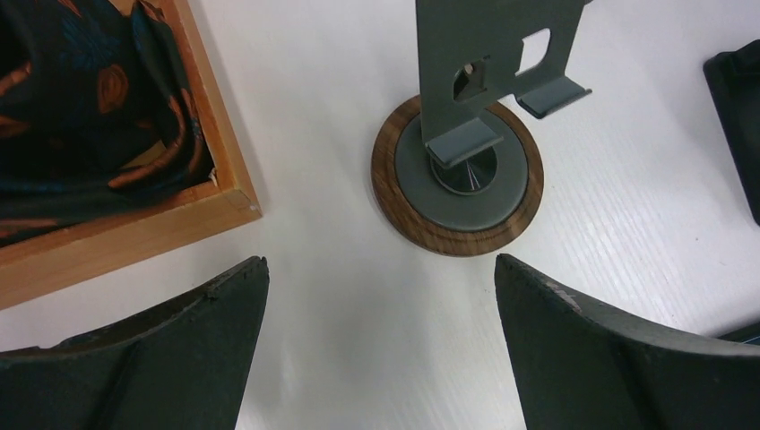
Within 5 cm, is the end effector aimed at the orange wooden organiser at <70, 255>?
No

